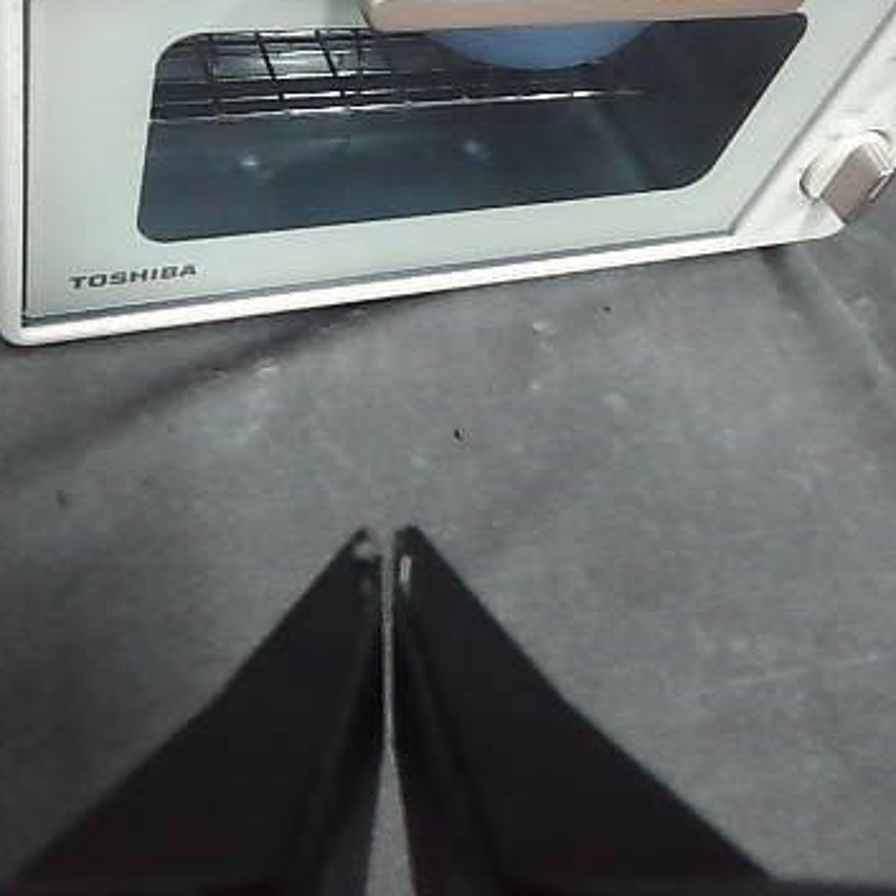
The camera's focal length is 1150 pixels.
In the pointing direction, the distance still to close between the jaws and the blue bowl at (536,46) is 28.0 cm.
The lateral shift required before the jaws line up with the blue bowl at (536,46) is 4.7 cm right.
